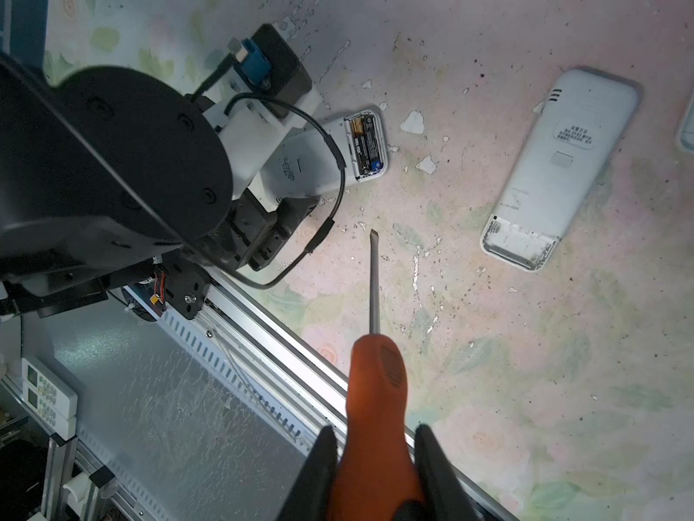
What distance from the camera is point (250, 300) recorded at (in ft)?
1.23

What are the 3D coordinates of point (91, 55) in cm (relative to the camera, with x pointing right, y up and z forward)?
(-30.8, 23.3, 39.9)

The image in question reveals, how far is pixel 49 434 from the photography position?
0.63m

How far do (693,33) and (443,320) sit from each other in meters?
0.26

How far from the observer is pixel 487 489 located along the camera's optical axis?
0.958 ft

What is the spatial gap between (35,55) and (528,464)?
2.570 feet

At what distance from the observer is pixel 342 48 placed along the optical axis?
0.27 meters

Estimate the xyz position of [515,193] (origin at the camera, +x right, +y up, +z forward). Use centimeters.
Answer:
(13.3, 4.9, 22.1)

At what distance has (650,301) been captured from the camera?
209 millimetres

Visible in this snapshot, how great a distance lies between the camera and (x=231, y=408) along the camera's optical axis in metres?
0.42

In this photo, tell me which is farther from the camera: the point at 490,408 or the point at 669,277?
the point at 490,408

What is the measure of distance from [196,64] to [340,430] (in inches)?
16.54

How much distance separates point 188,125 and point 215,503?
571 mm

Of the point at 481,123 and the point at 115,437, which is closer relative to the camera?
the point at 481,123

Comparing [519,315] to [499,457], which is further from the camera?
[499,457]

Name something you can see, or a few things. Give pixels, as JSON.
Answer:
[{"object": "orange-handled screwdriver", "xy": [376, 384]}]

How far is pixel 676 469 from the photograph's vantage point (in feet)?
0.72

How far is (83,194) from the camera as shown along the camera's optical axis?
0.10m
